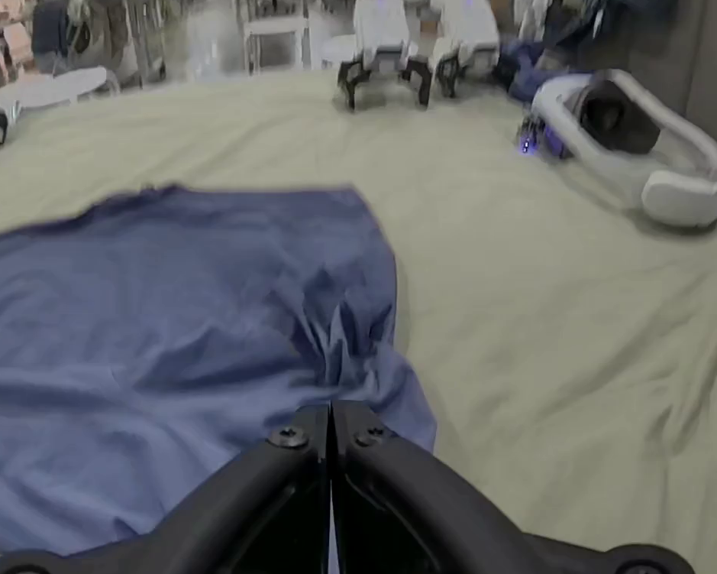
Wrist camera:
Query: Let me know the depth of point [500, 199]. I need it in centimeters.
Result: 44.2 centimeters
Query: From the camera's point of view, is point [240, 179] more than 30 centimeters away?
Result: Yes
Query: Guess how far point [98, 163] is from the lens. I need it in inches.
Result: 21.4 inches
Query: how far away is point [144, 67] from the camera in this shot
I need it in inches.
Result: 85.2 inches
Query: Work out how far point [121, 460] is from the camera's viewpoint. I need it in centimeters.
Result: 22.6 centimeters
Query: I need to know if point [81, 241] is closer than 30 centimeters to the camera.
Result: No
